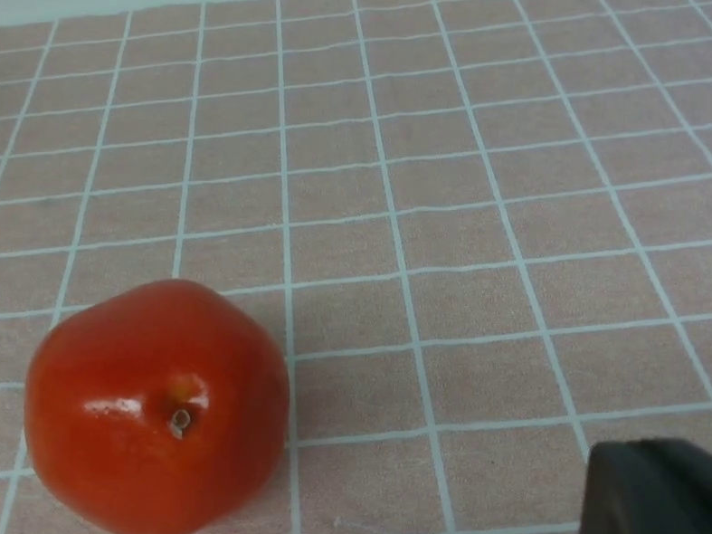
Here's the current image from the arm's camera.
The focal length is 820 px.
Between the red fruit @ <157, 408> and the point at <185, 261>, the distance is 0.154 meters.
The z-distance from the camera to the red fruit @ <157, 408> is 0.212 meters.
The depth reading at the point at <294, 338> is 0.322 meters.
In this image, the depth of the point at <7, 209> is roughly 0.393 meters.
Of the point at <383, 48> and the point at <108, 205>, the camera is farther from the point at <383, 48>.
